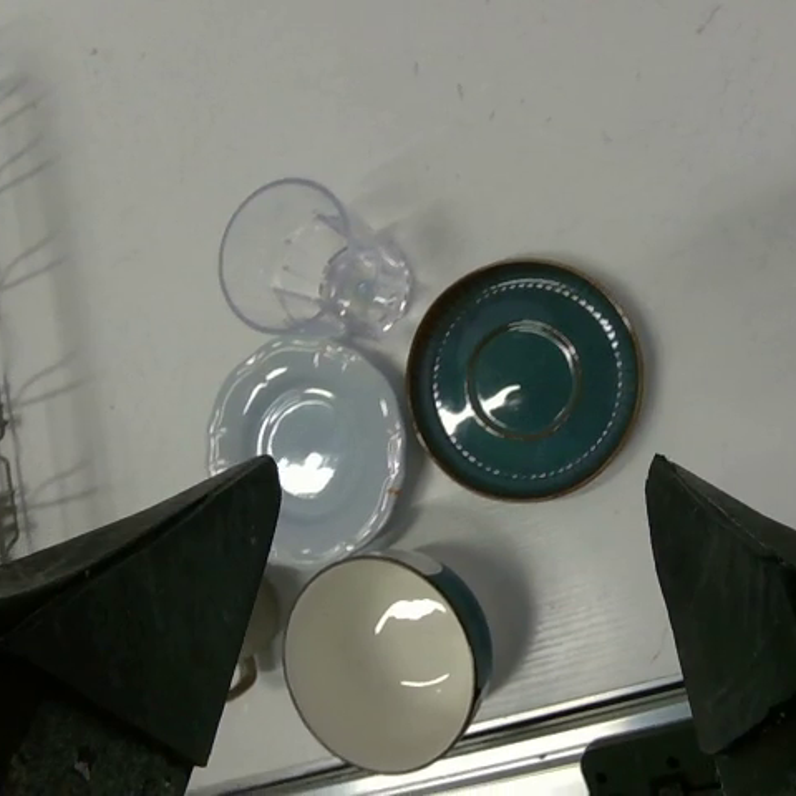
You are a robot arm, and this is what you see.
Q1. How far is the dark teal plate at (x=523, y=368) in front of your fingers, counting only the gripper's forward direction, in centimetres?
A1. 17.5 centimetres

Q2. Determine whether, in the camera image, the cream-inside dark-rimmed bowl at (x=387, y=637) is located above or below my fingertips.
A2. Below

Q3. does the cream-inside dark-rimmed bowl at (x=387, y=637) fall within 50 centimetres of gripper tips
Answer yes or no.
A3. Yes

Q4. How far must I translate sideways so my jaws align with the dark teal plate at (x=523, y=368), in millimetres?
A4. Right by 28 millimetres

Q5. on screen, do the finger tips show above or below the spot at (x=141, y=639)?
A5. Above

